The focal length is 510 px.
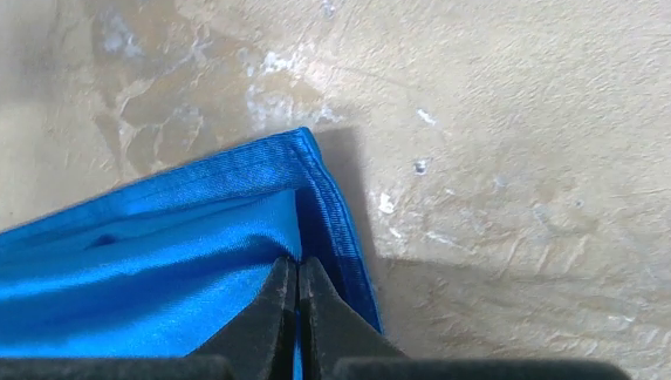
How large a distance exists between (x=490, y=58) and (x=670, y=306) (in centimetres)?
7.0

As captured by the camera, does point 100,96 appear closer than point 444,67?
No

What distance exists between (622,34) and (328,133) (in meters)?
0.075

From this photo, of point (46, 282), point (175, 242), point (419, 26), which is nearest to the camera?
point (419, 26)

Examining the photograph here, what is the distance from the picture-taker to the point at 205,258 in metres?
0.160

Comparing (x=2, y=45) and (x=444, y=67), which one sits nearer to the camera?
(x=444, y=67)

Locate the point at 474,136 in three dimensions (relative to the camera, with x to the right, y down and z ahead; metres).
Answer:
(0.035, -0.013, 0.133)

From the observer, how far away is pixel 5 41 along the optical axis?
21.5 centimetres

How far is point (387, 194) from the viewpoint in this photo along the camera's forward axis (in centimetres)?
14.3

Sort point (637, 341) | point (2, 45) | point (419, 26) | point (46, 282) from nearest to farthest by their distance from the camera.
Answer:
point (637, 341)
point (419, 26)
point (46, 282)
point (2, 45)

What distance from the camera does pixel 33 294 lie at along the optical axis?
0.188 metres

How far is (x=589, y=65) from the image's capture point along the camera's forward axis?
12.2cm

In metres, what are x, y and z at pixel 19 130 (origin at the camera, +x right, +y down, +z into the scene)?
(-0.137, -0.026, 0.212)

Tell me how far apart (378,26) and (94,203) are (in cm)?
12.4

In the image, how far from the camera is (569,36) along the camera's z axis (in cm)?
12.4

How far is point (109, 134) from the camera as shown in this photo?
0.188m

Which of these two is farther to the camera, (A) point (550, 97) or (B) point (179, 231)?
(B) point (179, 231)

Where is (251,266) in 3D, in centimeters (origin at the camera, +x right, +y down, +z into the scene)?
(-2.7, 2.4, 15.7)

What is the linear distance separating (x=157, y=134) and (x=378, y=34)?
8.6cm

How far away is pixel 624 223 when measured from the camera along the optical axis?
0.119 meters

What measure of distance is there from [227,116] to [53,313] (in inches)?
4.25

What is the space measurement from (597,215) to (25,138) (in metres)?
0.215

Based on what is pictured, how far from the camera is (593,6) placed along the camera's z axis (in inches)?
4.79
